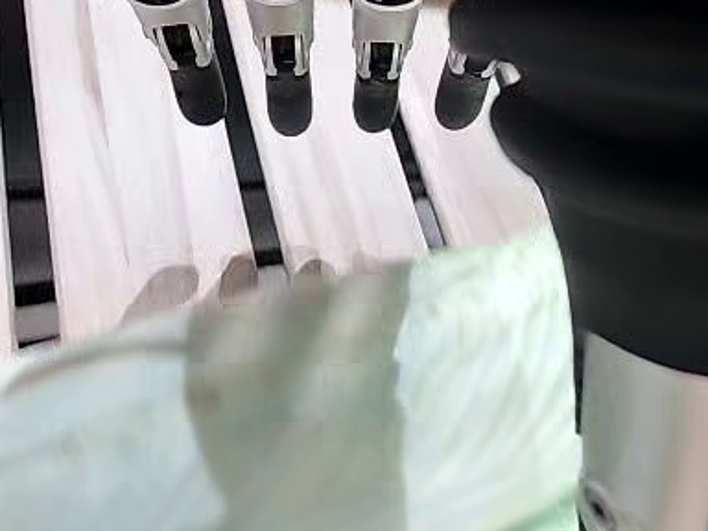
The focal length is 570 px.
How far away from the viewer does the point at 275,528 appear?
0.467 feet

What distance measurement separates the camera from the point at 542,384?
0.557 ft

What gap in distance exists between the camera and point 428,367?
0.152 meters

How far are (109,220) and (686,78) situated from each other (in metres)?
0.165

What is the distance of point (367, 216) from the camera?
0.700 feet

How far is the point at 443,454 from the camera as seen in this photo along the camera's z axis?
6.05 inches

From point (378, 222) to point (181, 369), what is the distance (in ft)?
0.314

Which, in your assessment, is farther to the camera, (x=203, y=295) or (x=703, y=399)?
(x=203, y=295)

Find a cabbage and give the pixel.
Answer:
(288,454)

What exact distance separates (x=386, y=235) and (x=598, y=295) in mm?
157

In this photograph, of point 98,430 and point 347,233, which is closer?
point 98,430

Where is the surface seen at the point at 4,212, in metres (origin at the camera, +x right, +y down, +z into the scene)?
(-0.101, -0.015, 0.165)

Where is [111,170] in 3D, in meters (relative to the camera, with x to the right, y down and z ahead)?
(-0.077, -0.030, 0.181)

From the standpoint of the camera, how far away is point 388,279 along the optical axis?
17.0cm

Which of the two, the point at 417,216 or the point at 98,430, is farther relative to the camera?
the point at 417,216

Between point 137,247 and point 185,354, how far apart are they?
4.4 cm

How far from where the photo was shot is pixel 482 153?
9.75 inches

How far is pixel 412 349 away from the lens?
0.153 meters
